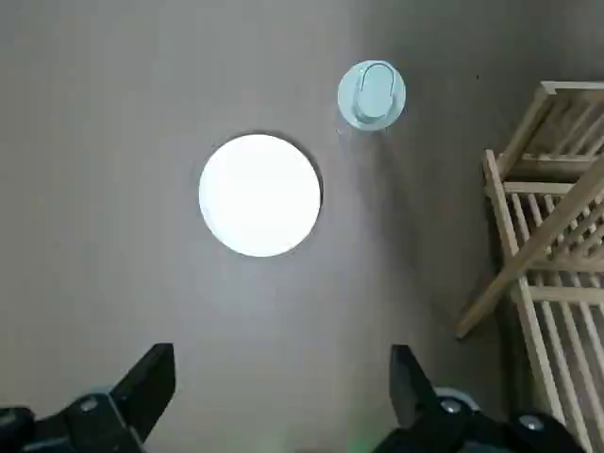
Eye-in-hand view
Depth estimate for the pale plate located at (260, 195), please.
22.3 in.

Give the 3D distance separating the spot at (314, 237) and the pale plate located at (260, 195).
4.3 in.

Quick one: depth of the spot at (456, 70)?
20.5 in.

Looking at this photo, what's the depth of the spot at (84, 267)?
24.3 in.

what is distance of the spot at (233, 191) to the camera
22.3 in.

